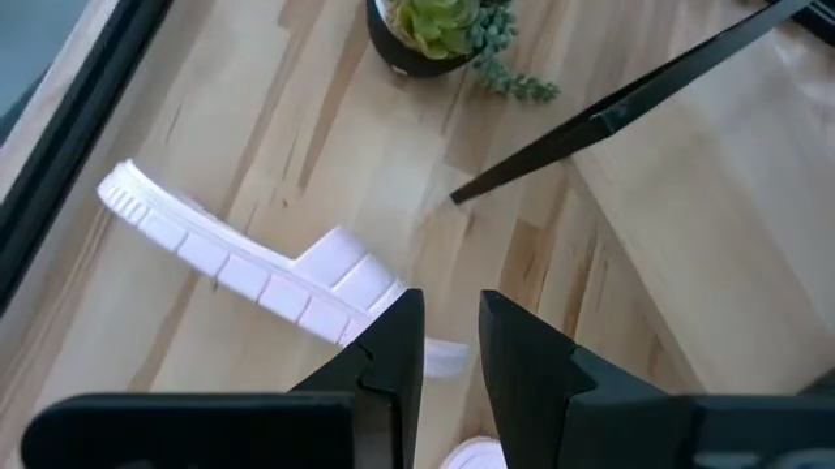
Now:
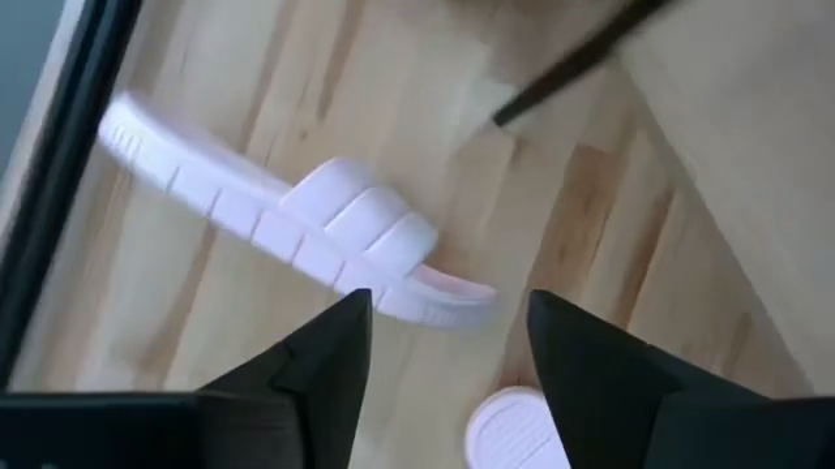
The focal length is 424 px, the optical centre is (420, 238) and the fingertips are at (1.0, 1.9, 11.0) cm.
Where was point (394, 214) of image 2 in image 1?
[390, 276]
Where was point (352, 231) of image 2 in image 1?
[357, 291]
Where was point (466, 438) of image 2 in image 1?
out of view
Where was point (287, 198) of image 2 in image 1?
[298, 263]
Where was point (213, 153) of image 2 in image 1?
[212, 219]
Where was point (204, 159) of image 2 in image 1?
[213, 226]
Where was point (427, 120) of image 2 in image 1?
[395, 196]
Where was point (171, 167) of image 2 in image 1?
[180, 233]
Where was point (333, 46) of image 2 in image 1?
[314, 129]
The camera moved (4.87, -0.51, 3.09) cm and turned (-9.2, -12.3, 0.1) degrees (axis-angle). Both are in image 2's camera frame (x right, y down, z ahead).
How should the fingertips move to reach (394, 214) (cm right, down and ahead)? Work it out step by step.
In image 1: (390, 276)
Lens distortion: small
Corrected for the turn = (390, 276) rotated by (9.2, 12.3, -0.1) degrees = (482, 208)
Parallax in x = 482 - 394 = 88 px
Pixels from centre = 482 - 420 = 62 px
Depth = (focal length * move right - pixels from centre * move ahead) / parallax = (424 * 4.87 - 62 * 3.09) / 88 = (2064.88 - 191.58) / 88 = 1873.3 / 88 = 21.3 cm
Right of the camera = (x - centre x) * depth / focal length = (394 - 420) * 21.3 / 424 = -1.3 cm
Down from the camera = (y - centre y) * depth / focal length = (214 - 238) * 21.3 / 424 = -1.2 cm
Offset = (right, down, depth) - fingertips = (-1.3, -1.2, 21.3) - (1.0, 1.9, 11.0) = (-2.3, -3.1, 10.3) cm
Would closing now pinch that exact spot? no
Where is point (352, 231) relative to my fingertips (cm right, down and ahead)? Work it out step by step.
In image 1: (357, 291)
Lens distortion: small
Corrected for the turn = (357, 291) rotated by (9.2, 12.3, -0.1) degrees = (449, 222)
Parallax in x = 449 - 352 = 97 px
Pixels from centre = 449 - 420 = 29 px
Depth = (focal length * move right - pixels from centre * move ahead) / parallax = (424 * 4.87 - 29 * 3.09) / 97 = (2064.88 - 89.61) / 97 = 1975.27 / 97 = 20.4 cm
Right of the camera = (x - centre x) * depth / focal length = (352 - 420) * 20.4 / 424 = -3.3 cm
Down from the camera = (y - centre y) * depth / focal length = (231 - 238) * 20.4 / 424 = -0.3 cm
Offset = (right, down, depth) - fingertips = (-3.3, -0.3, 20.4) - (1.0, 1.9, 11.0) = (-4.3, -2.2, 9.4) cm
Would closing now pinch that exact spot? no
